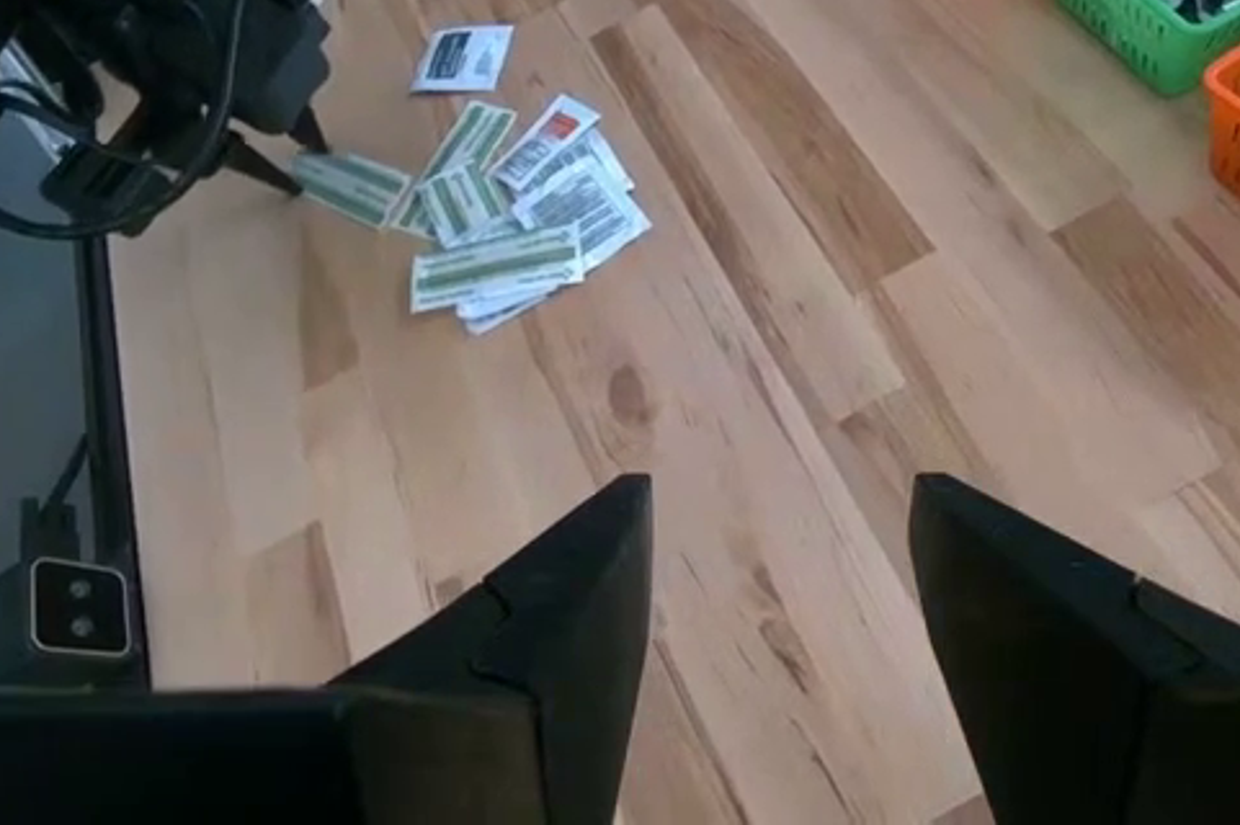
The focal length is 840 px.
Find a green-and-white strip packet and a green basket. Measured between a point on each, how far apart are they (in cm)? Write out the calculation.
Green-and-white strip packet: at (519, 261), depth ≈ 41.5 cm
Green basket: at (1166, 47), depth ≈ 34.8 cm
Difference in the image plane ≈ 29.9 cm
Depth difference = 41.5 - 34.8 = 6.7 cm
Total distance = sqrt(difference in the image plane^2 + depth difference^2) = sqrt(29.9^2 + 6.7^2) = 30.6 cm
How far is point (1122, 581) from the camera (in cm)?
7.4
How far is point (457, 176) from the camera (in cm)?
45.5
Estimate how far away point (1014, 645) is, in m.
0.077
